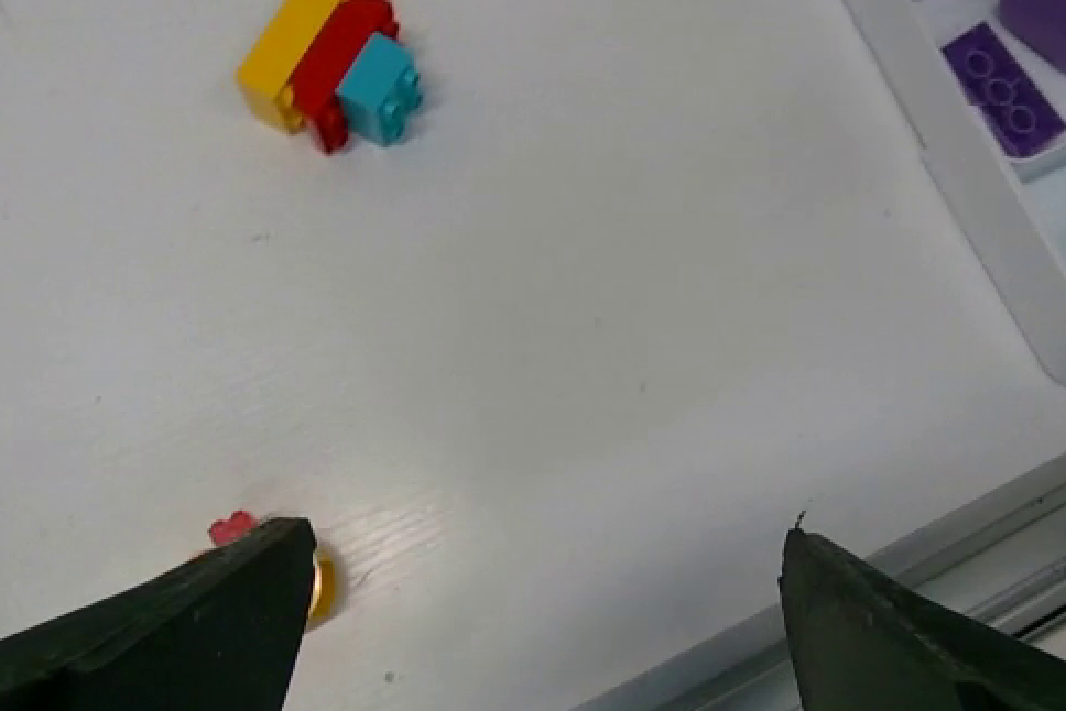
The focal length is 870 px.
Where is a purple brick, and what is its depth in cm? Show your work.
Position in the image: (1025, 122)
Edges: (959, 37), (1042, 146)
Apparent size = √((1042 - 959)² + (146 - 37)²) = 137 px
Actual size ≈ 6.3 cm
Depth = focal length × actual size / apparent size = 870 × 6.3 / 137 = 40.0 cm
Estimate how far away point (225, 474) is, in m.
0.357
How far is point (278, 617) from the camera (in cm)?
13.4
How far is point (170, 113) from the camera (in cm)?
37.7
